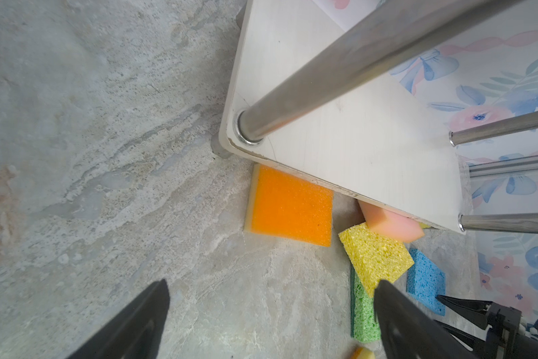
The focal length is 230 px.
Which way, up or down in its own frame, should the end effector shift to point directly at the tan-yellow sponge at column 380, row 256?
down

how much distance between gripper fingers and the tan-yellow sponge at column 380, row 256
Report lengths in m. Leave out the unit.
0.263

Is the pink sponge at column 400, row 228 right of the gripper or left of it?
right

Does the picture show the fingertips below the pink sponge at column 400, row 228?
yes

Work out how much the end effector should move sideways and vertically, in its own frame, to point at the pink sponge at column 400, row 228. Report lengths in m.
right by 0.190 and down by 0.136

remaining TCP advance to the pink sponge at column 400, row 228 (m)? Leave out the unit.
0.187

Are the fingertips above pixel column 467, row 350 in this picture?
yes

